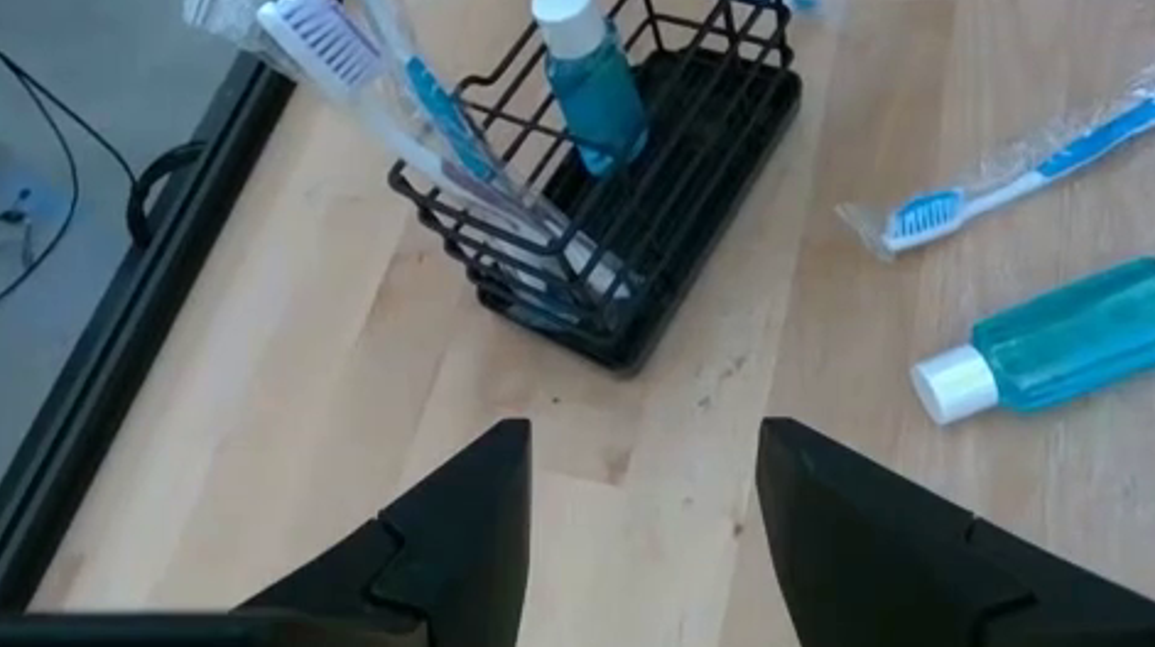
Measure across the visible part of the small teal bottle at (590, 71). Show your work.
Physical size ≈ 3.3 cm
Edges: (549, 87), (627, 58)
Size in the image = √((627 - 549)² + (87 - 58)²) = 83 px
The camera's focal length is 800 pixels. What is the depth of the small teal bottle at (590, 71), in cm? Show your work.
Depth = focal length × physical size / size in the image = 800 × 3.3 / 83 = 31.8 cm
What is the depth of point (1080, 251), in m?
0.29
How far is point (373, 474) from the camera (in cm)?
33.4
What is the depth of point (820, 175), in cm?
33.6
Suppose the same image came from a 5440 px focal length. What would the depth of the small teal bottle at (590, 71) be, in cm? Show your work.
Depth = focal length × physical size / size in the image = 5440 × 3.3 / 83 = 216.3 cm
